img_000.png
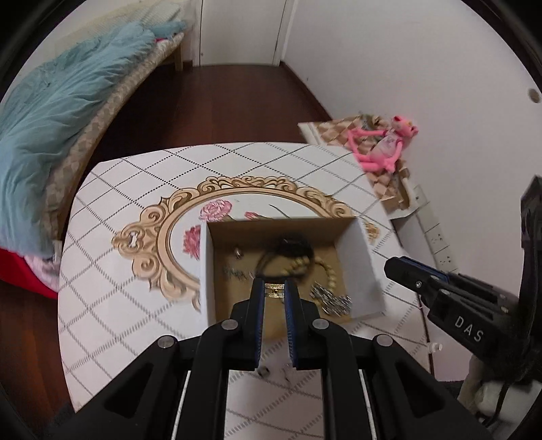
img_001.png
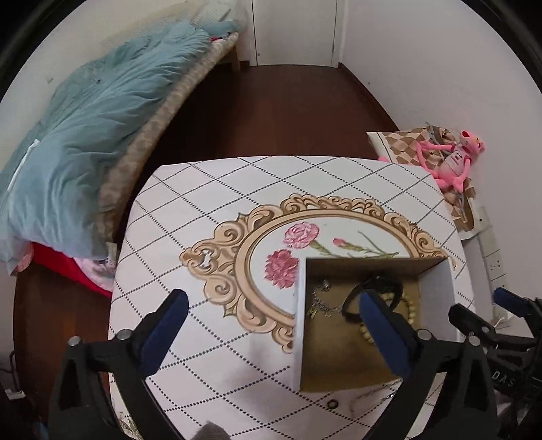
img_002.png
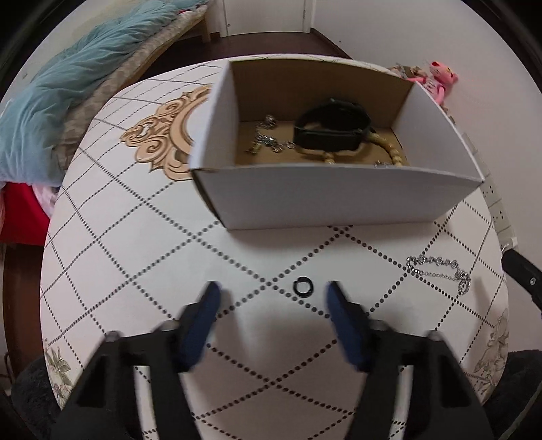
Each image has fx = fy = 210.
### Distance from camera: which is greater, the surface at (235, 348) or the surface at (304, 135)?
The surface at (304, 135)

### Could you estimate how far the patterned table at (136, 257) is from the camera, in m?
0.136 m

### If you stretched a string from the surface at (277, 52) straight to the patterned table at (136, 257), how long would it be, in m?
1.746 m

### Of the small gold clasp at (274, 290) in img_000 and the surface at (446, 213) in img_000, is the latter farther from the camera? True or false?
True

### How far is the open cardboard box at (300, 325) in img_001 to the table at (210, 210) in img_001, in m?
0.207 m

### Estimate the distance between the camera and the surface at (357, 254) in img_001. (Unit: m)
0.254 m

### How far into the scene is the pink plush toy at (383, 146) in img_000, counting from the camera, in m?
0.667 m

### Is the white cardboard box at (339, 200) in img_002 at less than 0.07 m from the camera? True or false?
False

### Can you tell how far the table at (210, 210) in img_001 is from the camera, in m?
0.292 m

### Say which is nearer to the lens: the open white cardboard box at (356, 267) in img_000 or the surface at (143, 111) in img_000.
The open white cardboard box at (356, 267) in img_000

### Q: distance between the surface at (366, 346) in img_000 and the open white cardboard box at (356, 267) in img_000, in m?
0.186 m

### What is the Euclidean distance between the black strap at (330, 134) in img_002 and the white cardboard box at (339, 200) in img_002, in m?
0.068 m

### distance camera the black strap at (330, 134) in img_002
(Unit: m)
0.143 m

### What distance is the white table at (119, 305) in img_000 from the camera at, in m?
0.199 m

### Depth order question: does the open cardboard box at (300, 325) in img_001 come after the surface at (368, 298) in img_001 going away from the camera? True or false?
True

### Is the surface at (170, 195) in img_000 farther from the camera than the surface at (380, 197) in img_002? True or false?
True

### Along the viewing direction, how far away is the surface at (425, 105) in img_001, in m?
0.664 m

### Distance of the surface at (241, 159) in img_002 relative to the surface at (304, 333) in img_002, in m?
0.140 m

